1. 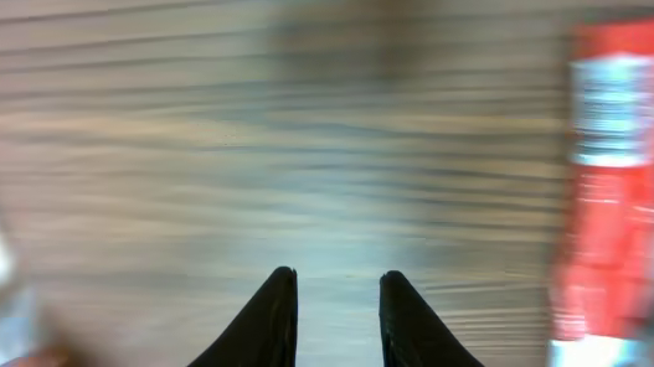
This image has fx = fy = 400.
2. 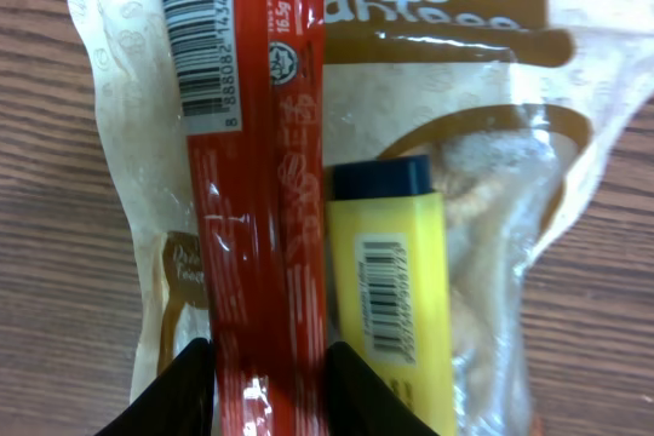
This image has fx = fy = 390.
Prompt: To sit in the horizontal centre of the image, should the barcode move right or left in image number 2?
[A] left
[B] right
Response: B

